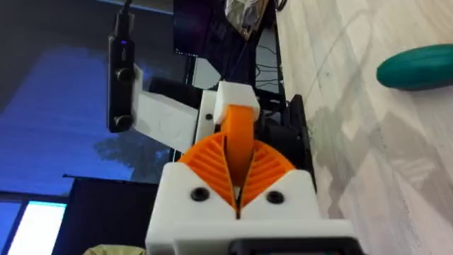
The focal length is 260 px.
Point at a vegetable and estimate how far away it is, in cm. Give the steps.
Location: (417, 66)
Edges: (413, 48), (418, 90)
Size in the image = √((418 − 413)² + (90 − 48)²) = 42 px
Real size ≈ 3.6 cm
Distance from the camera = focal length × real size ÷ size in the image = 260 × 3.6 ÷ 42 = 22.3 cm
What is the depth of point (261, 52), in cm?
248.8
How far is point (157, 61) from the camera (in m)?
2.759
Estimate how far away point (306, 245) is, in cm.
9.9
